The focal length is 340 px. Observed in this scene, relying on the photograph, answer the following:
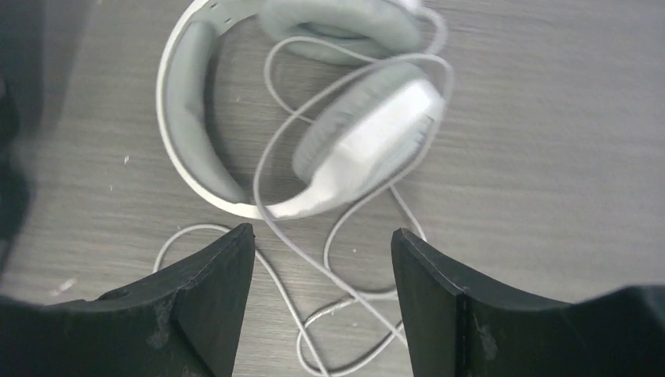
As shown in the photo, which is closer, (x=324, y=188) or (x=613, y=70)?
(x=324, y=188)

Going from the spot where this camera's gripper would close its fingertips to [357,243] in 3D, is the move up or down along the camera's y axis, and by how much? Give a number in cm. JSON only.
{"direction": "down", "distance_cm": 2.6}

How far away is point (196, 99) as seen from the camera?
268 millimetres

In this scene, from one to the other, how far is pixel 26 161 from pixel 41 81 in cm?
7.2

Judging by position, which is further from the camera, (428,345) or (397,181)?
(397,181)

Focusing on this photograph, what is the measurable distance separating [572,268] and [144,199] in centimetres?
38.2

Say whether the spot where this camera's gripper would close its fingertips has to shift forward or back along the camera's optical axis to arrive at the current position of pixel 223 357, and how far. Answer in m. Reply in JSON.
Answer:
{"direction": "back", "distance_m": 0.043}

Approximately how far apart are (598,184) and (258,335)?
1.084ft

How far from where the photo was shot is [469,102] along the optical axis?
301 mm

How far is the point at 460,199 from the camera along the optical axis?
0.298 meters

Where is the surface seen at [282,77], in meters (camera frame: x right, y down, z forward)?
(-0.040, -0.101, 0.298)

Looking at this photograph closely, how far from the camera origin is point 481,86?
0.988 feet

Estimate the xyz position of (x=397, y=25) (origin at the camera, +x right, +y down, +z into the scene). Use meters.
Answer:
(0.044, -0.106, 0.214)

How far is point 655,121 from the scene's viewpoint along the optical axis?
30.3 centimetres

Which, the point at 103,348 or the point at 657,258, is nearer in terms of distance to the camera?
the point at 103,348

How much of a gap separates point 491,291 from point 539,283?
0.274m

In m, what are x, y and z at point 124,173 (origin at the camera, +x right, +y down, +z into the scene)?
(-0.179, -0.016, 0.296)

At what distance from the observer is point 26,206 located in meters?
0.291

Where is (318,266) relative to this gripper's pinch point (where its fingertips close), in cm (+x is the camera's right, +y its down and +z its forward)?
(-0.5, 4.1, 12.0)

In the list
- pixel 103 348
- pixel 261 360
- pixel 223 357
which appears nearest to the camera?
pixel 103 348

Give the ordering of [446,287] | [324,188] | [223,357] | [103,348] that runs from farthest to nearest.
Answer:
[324,188]
[223,357]
[446,287]
[103,348]

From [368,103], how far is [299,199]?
0.078 metres

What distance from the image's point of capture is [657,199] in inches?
11.86

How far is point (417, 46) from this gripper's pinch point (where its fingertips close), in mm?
151

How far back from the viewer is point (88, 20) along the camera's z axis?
29.9cm

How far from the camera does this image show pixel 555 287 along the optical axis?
0.298 m

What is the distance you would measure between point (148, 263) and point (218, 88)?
165 mm
